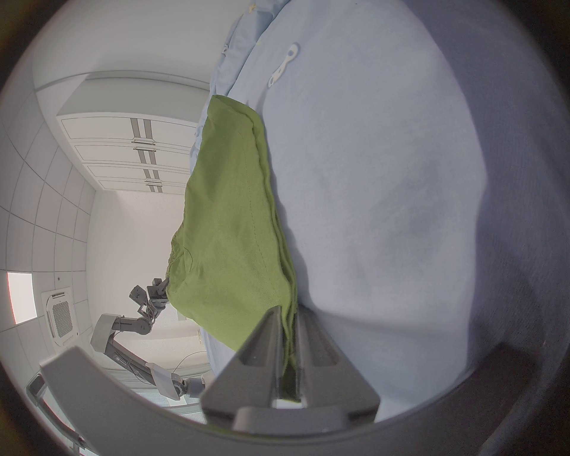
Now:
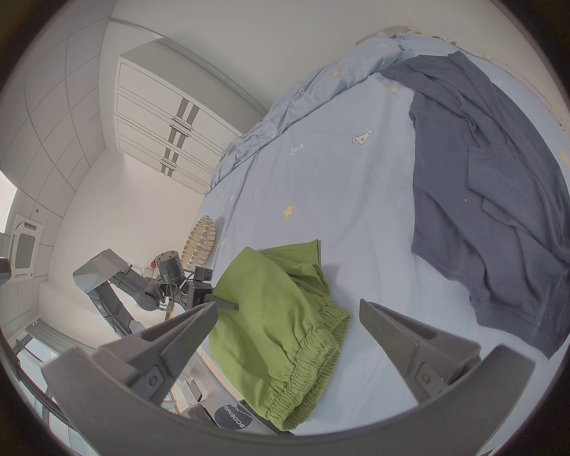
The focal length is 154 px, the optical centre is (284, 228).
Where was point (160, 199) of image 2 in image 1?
[163, 216]
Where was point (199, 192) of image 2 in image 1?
hidden
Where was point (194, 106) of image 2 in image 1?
[145, 120]
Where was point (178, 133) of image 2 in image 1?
[145, 151]
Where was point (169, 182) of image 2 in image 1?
[163, 197]
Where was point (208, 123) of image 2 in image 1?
[166, 129]
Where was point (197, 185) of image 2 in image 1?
hidden
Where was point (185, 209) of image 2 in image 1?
hidden
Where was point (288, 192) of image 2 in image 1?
hidden
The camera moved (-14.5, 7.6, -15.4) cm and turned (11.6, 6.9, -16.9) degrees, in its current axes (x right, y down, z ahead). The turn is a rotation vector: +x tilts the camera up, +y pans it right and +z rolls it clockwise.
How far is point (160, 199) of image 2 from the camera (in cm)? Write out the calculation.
Same point in image 1: (163, 216)
Lens distortion: too large to triangulate
Depth ≈ 228.6 cm
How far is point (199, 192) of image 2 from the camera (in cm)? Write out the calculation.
Same point in image 1: hidden, so can't triangulate
Depth ≈ 235.7 cm
